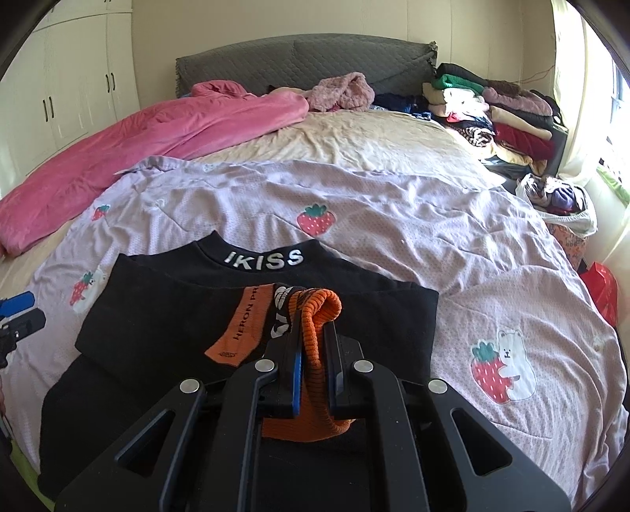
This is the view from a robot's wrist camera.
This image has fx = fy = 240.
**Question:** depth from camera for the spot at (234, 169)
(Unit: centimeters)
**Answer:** 48.1 cm

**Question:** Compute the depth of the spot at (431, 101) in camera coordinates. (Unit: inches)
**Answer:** 48.2 in

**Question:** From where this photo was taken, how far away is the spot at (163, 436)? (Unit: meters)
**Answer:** 0.044 m

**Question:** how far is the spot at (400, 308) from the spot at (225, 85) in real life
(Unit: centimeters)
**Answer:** 145.2 cm

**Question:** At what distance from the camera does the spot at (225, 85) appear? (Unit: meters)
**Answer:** 1.049 m

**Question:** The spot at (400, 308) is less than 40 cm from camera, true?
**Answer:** yes

